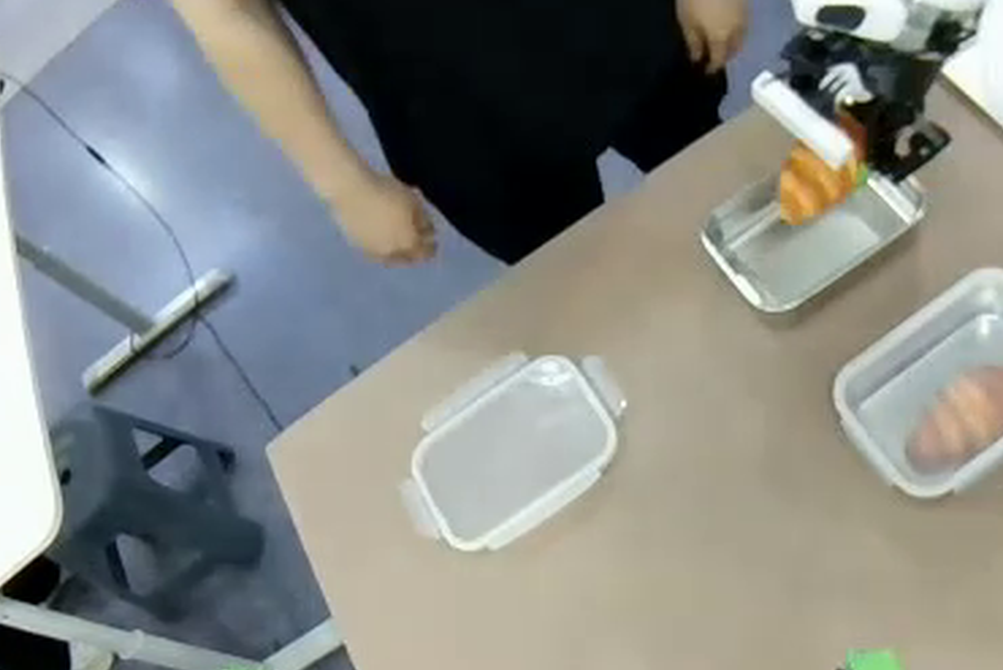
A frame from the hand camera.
(1) To tow the bread at (982, 405) further from the centre of the photo, which side of it should the rope be tied to, left or right?
[1] left [2] right
Solution: [2] right
(2) Would the bread at (982, 405) sit on the right once the photo is rotated through 180 degrees?
[1] no [2] yes
Solution: [1] no
(3) The tray at (988, 318) should sit in the middle of the final image. Adding canvas is not allowed, only trimming: which side, left or right?
[1] right [2] left
Solution: [2] left
